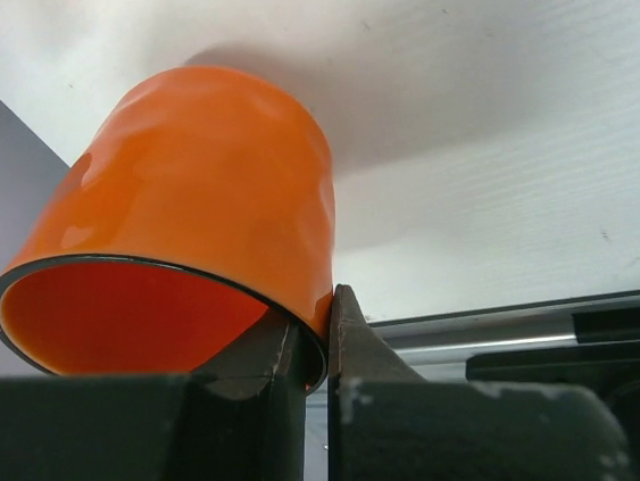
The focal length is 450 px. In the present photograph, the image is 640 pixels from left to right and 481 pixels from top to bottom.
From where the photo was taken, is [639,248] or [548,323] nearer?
[639,248]

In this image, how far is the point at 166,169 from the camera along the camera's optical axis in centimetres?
10.7

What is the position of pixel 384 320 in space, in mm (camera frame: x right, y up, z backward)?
(37, -46, -255)

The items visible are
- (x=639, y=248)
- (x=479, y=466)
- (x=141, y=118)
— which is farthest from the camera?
(x=639, y=248)

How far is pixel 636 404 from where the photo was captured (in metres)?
0.20

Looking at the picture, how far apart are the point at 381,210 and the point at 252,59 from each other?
3.19 inches

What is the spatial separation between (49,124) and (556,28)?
0.729ft

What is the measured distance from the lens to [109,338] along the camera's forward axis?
14.3 centimetres

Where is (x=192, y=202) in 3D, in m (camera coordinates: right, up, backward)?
(-0.029, 0.009, -0.103)

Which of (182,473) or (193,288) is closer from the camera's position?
(182,473)

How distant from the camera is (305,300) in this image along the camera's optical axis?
0.11m

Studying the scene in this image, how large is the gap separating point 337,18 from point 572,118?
3.31 inches

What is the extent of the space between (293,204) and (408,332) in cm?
16.2

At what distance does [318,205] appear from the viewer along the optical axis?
13.3cm

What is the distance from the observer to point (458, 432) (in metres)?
0.03

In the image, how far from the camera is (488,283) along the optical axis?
8.24 inches

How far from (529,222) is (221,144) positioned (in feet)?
0.42

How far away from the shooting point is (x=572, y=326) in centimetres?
21.2

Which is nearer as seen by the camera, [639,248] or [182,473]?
[182,473]

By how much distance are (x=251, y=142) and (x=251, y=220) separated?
2.6cm

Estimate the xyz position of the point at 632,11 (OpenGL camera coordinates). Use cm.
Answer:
(8.6, 6.3, -11.9)

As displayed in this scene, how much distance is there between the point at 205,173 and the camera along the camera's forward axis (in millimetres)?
109

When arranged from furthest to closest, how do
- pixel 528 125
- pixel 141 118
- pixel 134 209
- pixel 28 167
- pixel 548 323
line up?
pixel 28 167 → pixel 548 323 → pixel 528 125 → pixel 141 118 → pixel 134 209
